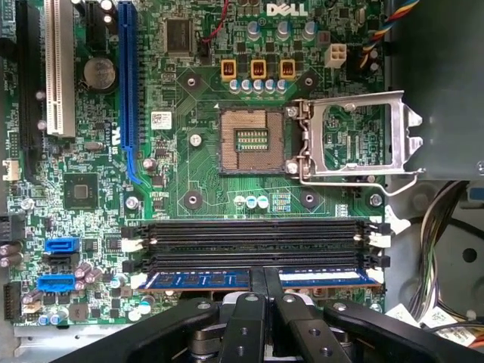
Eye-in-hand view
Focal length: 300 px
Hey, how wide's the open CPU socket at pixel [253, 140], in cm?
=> I'd say 3.9 centimeters.
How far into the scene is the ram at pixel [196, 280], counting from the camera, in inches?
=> It's 7.0 inches away.
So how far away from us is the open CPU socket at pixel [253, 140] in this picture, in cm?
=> 19.1 centimeters or so.
